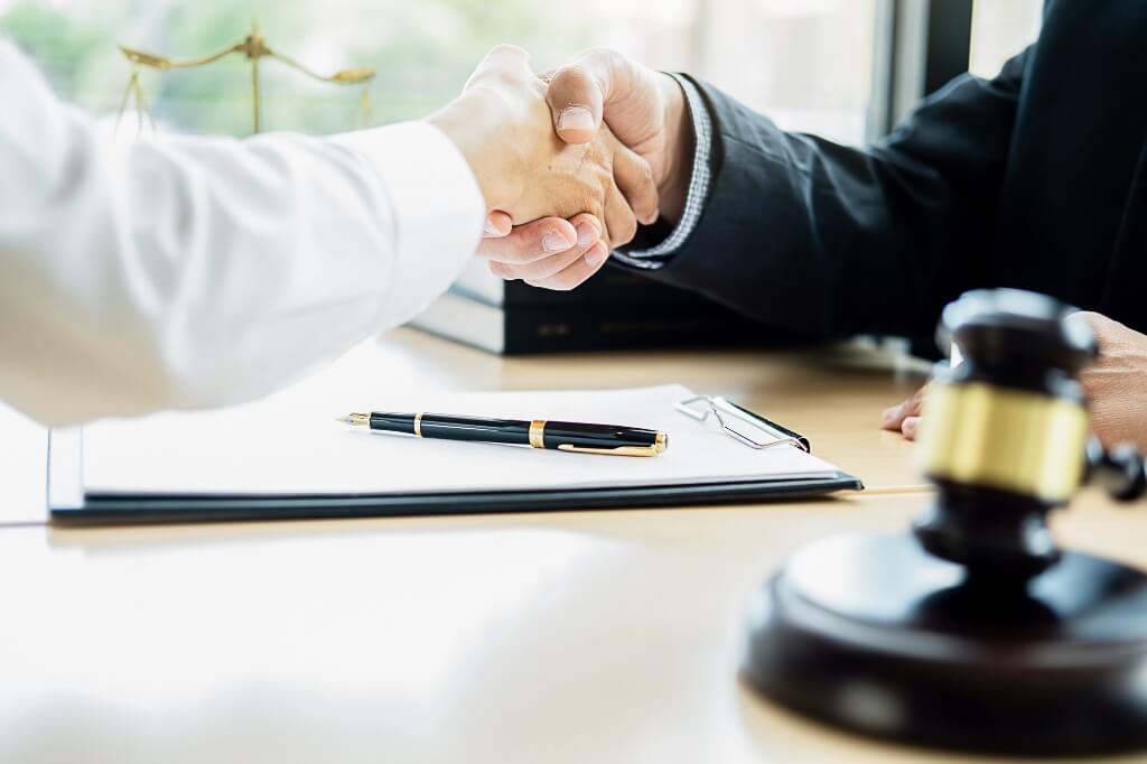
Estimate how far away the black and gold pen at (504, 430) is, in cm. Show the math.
Opposite edges: (344, 415), (666, 444)
Physical size parallel to the image plane ≈ 20.3 cm
Size in the image = sqrt((666 - 344)^2 + (444 - 415)^2) = 323 px
Focal length ≈ 1230 px
Depth = focal length * physical size / size in the image = 1230 * 20.3 / 323 = 77.3 cm
